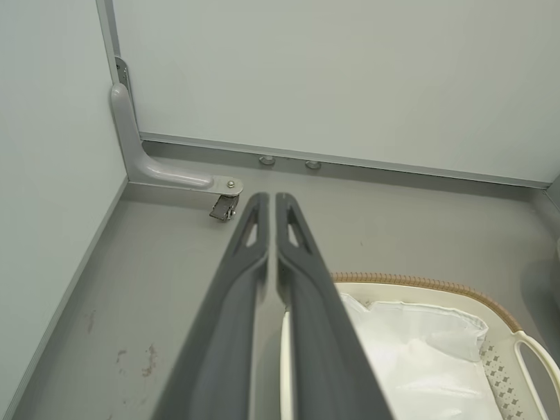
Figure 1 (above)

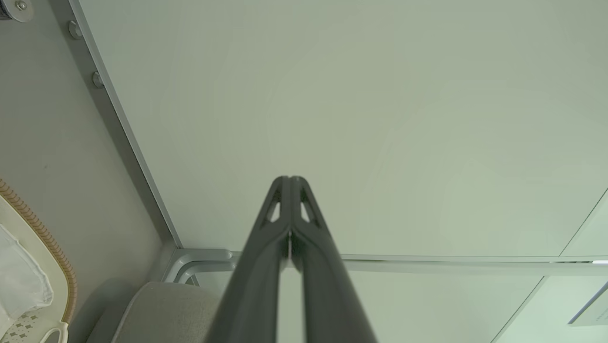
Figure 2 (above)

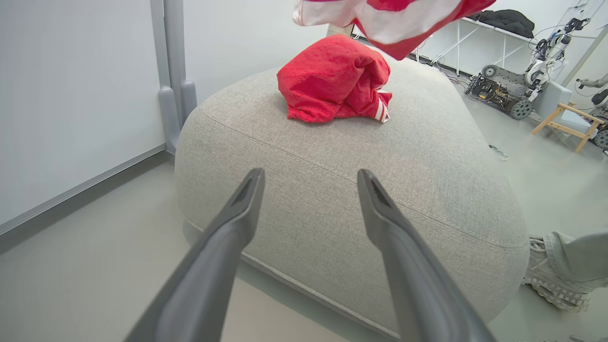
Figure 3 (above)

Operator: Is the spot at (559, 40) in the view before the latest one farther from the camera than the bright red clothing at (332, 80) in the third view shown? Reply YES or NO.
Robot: YES
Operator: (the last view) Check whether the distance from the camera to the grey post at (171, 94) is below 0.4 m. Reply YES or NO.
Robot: NO
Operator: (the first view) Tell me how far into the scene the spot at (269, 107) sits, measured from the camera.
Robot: 0.634 m
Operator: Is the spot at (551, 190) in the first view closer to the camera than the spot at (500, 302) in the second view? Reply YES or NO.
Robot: YES
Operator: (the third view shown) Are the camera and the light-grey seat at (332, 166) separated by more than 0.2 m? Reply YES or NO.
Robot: YES
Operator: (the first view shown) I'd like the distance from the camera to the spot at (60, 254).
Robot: 0.404 m
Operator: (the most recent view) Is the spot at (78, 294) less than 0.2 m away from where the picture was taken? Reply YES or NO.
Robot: NO
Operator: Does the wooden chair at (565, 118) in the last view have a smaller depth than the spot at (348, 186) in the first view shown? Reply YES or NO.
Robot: NO
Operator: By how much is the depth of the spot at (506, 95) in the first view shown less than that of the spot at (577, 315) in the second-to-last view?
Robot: 0.404 m
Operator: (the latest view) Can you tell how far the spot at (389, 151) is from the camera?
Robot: 0.323 m
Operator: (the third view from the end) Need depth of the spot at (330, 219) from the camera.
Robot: 0.706 m
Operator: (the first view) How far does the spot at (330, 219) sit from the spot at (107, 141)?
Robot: 0.441 m
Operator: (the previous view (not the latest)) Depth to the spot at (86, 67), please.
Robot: 0.589 m
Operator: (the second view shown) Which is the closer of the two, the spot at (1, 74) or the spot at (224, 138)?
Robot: the spot at (1, 74)
